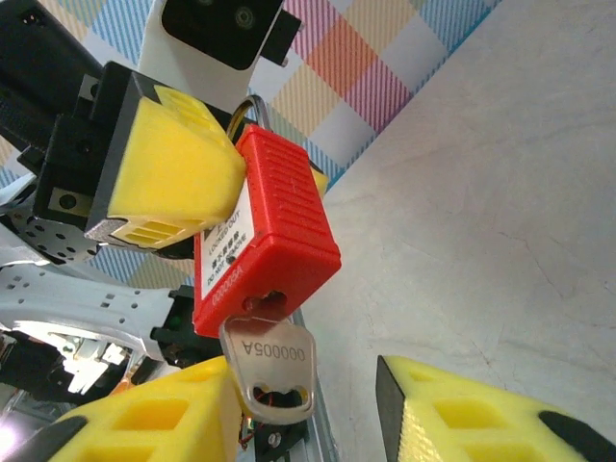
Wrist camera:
Given the spot at (263, 65) and the key @ (272, 361), return the one closer to the camera.
1. the spot at (263, 65)
2. the key @ (272, 361)
2.
Tell me the distance between the key @ (272, 361) and the spot at (167, 141).
1. 6.2 cm
2. 9.8 cm
3. 2.5 cm
4. 3.9 cm
1.
Who's farther from the camera here, the spot at (156, 125) or the spot at (517, 321)?
1. the spot at (517, 321)
2. the spot at (156, 125)
1.
Say the depth of the spot at (611, 312).
1. 8.0 cm
2. 38.4 cm
3. 22.8 cm
4. 13.5 cm
3.
